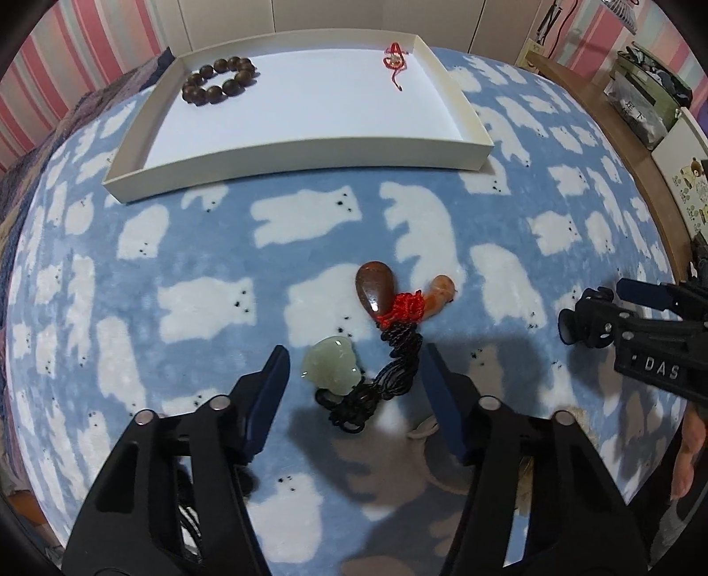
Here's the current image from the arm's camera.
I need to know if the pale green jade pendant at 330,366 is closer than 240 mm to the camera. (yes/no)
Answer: Yes.
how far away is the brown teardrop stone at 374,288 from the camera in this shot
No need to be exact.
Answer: 164 mm.
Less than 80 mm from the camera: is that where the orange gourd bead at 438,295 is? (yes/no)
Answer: No.
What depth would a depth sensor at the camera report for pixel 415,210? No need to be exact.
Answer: 195 mm.
